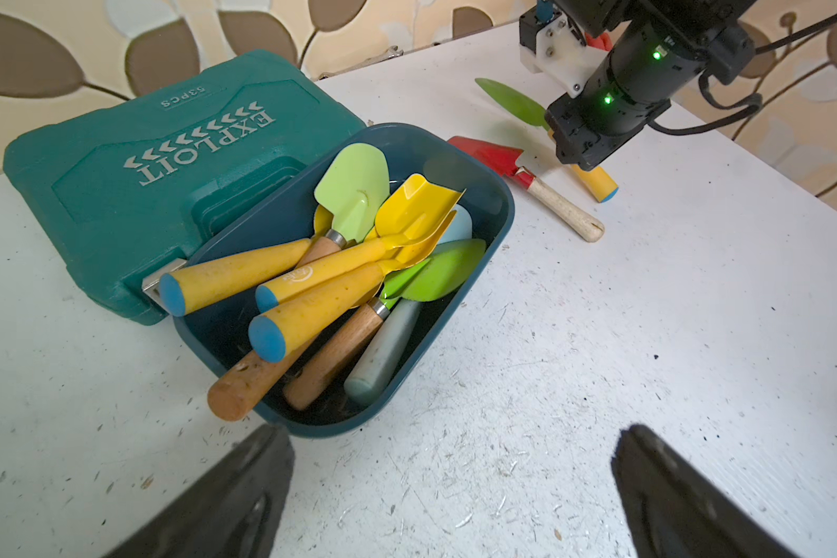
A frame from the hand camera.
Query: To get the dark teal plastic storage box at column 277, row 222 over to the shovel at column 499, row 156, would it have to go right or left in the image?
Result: Right.
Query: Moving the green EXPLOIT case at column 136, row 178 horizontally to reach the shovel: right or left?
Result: Right.
